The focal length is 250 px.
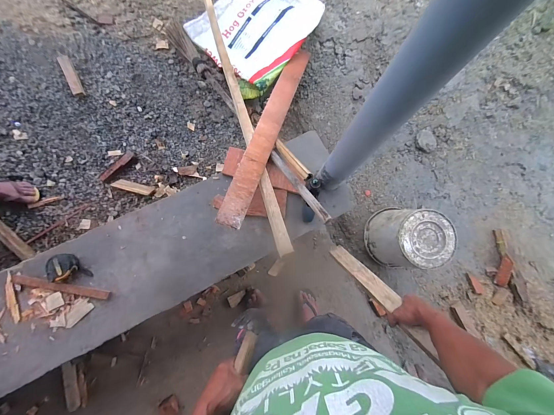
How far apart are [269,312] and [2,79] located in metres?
1.708

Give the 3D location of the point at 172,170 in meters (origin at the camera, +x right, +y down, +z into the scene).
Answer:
(-0.535, -0.187, 1.267)

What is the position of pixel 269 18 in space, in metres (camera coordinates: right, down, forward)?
(-0.038, -1.015, 1.329)

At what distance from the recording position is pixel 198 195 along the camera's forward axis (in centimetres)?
85.7

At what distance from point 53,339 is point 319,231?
3.717 feet

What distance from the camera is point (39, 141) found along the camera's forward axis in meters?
1.193

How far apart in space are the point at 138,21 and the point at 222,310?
1.599 m

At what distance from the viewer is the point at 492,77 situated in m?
1.533

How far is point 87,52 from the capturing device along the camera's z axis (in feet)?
4.069

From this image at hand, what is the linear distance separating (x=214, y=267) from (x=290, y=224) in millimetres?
294

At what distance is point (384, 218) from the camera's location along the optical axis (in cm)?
121.2

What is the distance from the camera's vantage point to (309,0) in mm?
1308

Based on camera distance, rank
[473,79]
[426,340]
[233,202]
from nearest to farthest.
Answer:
[426,340] → [233,202] → [473,79]

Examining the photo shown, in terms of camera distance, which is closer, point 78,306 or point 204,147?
point 78,306

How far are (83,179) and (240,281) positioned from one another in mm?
920

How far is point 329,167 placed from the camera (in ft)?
2.496

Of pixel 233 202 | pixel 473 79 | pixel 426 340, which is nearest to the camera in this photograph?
pixel 426 340

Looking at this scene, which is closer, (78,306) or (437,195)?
(78,306)

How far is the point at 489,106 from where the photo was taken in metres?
1.506

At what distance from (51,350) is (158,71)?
4.220ft

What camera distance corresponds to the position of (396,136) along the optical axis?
1.393 meters

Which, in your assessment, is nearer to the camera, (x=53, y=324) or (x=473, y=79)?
(x=53, y=324)

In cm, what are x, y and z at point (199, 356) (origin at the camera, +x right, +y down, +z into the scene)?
(-37.4, 71.9, 119.0)
